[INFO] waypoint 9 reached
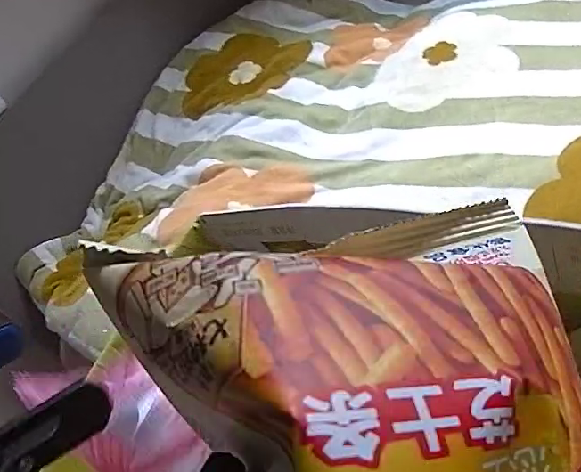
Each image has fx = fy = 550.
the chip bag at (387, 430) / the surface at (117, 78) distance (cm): 125.7
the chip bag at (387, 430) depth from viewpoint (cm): 7.5
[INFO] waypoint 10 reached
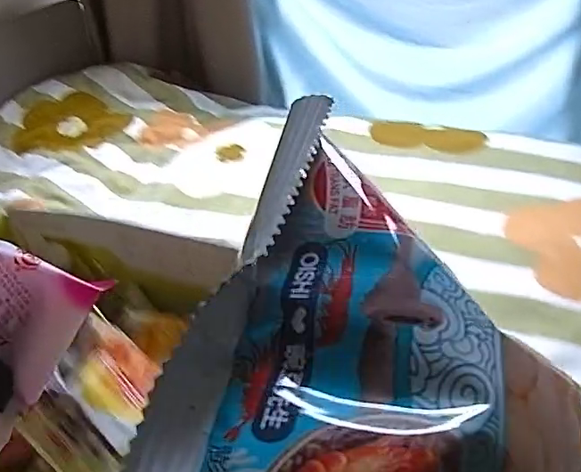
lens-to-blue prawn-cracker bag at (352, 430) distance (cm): 6.6
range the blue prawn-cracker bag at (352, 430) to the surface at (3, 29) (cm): 154.8
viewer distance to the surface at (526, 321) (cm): 64.1
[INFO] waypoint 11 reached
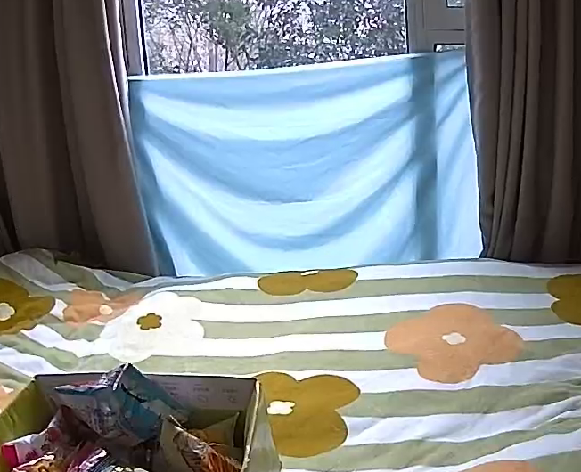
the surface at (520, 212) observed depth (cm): 134.4
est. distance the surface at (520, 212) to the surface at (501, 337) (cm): 47.2
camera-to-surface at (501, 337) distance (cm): 99.9
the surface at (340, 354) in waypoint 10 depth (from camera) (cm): 7.3
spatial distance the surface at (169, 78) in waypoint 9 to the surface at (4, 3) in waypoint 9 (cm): 47.2
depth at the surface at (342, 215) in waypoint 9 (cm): 27.9
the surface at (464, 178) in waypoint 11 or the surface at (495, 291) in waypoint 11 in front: surface at (495, 291) in waypoint 11
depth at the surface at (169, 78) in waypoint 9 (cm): 119.4
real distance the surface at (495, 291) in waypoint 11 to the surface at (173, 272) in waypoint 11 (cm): 100.1
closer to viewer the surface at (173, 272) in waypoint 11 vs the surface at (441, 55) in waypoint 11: surface at (441, 55) in waypoint 11
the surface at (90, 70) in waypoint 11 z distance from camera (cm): 150.2
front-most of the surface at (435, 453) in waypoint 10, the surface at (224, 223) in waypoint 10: surface at (435, 453) in waypoint 10
